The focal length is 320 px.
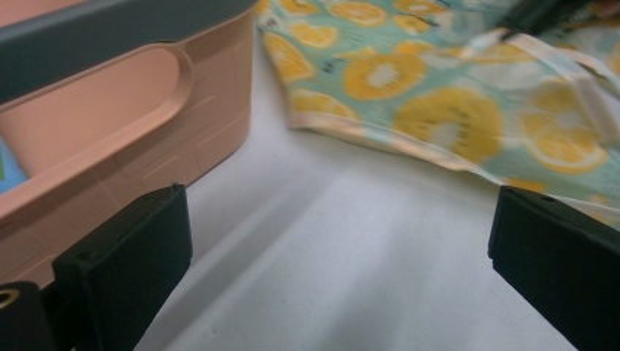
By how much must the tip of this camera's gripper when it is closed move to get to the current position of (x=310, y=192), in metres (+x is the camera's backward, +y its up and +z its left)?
(-0.042, -0.001, 0.009)

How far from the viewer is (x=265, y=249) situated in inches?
5.38

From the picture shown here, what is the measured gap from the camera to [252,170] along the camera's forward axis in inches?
6.29

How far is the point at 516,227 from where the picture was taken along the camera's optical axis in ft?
0.248

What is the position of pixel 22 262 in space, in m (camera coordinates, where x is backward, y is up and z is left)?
(-0.095, -0.026, 0.086)

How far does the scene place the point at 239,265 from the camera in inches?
5.18

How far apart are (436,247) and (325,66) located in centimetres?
12.7

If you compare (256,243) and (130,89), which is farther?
(130,89)

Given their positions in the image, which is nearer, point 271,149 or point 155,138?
point 155,138

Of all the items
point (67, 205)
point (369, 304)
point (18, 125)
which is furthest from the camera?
point (18, 125)

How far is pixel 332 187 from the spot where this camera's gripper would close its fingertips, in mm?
45

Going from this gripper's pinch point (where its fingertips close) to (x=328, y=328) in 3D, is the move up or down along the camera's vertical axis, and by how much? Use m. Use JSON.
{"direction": "down", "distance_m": 0.051}

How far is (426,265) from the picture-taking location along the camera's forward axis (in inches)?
5.50

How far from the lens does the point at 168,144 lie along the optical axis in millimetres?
116

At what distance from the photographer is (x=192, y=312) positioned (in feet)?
0.392

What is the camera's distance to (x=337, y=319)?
4.85 inches

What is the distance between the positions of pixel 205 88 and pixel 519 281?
0.111 m

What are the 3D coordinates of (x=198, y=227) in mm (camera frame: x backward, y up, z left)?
(-139, -23, 49)

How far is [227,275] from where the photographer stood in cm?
12.9

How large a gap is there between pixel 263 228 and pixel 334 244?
32 millimetres

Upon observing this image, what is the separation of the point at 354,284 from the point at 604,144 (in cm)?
15.8

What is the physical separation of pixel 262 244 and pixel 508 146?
13.8 cm

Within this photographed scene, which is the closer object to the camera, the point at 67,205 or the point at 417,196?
the point at 67,205

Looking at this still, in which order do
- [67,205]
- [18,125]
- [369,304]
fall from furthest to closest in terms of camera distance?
[18,125]
[369,304]
[67,205]

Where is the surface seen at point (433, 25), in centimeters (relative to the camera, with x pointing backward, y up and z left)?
(-25.6, 12.2, -10.0)

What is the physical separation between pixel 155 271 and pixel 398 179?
0.125 metres

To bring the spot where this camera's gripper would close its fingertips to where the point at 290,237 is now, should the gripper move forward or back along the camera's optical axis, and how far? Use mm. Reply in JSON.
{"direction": "forward", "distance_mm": 28}
